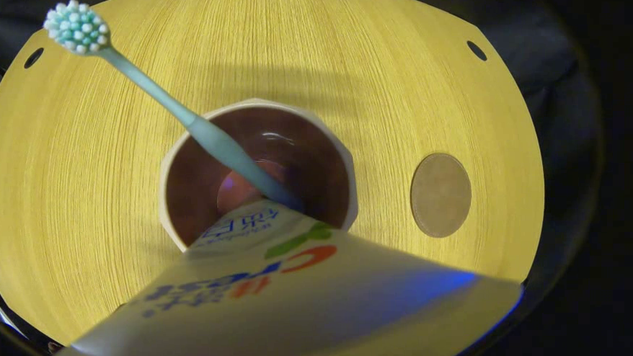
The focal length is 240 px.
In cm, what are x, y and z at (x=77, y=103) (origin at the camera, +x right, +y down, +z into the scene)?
(-32.1, -11.6, 16.9)

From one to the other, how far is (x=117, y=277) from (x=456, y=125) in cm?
50.5

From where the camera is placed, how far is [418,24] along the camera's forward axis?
323 mm

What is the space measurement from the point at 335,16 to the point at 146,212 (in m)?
0.41

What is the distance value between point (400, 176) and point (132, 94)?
344 millimetres

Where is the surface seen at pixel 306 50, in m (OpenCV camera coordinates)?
(-0.004, -0.184, 0.255)

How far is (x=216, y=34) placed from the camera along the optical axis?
0.24 metres

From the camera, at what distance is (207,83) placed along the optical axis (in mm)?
222

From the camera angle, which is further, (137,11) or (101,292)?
(137,11)

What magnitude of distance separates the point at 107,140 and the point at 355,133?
0.960ft

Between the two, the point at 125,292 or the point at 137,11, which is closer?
the point at 125,292

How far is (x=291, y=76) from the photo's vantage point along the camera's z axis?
0.800 feet

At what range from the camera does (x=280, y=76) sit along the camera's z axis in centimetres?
24.1

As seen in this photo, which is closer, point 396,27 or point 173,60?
point 173,60

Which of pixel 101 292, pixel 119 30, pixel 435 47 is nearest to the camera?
pixel 101 292

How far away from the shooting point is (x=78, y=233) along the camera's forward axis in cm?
15.4

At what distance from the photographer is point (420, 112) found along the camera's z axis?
280mm

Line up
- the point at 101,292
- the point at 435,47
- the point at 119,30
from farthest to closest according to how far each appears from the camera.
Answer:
1. the point at 435,47
2. the point at 119,30
3. the point at 101,292

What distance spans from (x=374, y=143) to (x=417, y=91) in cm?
12.4

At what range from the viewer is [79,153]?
167mm

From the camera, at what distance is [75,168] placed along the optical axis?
16.3cm

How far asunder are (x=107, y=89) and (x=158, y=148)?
0.465 ft

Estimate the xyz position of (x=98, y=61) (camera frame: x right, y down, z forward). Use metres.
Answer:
(-0.314, -0.200, 0.181)
